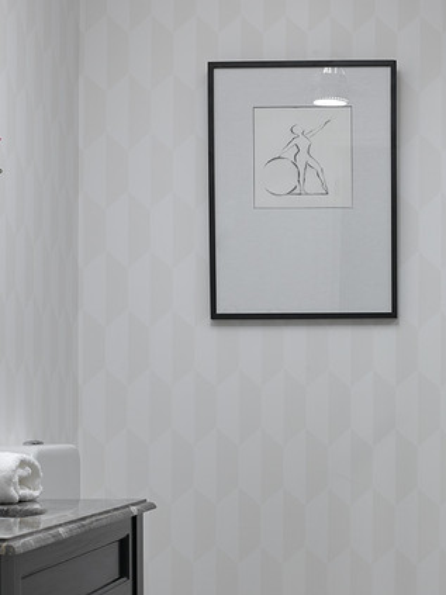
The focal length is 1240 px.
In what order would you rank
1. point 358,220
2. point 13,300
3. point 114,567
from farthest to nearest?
point 358,220
point 13,300
point 114,567

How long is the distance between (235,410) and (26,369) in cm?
71

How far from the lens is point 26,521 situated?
65.4 inches

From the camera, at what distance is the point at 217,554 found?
3.57 metres

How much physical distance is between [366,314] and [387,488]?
505 mm

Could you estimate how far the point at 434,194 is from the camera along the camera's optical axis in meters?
3.54

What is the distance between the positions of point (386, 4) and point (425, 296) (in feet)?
2.81

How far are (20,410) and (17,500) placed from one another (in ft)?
4.20

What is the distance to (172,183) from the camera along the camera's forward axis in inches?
143

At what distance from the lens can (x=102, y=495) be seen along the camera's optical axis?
3599 mm

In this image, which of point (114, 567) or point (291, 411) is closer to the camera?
point (114, 567)

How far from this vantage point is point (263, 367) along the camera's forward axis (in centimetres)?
357

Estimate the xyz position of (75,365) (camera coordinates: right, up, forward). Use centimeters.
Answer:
(-42, -19, 360)

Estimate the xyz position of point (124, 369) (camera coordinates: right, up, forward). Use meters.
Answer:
(-0.28, -0.21, 3.62)

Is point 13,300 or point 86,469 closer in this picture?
point 13,300

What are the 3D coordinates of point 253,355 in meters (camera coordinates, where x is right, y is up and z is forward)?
(0.09, -0.17, 3.58)

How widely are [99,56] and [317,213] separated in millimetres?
788

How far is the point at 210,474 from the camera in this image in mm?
3579

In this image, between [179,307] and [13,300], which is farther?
[179,307]

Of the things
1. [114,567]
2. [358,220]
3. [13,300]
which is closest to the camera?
[114,567]

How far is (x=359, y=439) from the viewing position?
3535 millimetres

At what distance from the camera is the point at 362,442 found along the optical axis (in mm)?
3534

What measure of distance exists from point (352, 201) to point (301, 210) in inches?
5.8
